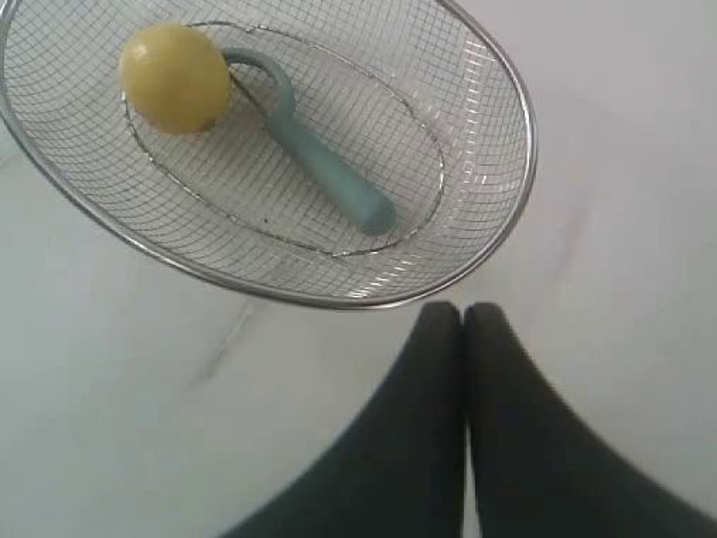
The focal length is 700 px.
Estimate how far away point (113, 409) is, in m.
0.372
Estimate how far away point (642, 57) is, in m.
0.497
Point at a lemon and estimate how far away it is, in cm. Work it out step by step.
Location: (174, 74)
Opposite edges: (140, 113), (211, 42)
Apparent span = √((211 - 140)² + (113 - 42)²) = 100 px
Actual span ≈ 5.6 cm
Distance = focal length × actual span / apparent span = 700 × 5.6 / 100 = 39.2 cm
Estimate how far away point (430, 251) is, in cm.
41.2
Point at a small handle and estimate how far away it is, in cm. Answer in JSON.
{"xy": [359, 200], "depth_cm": 40.7}
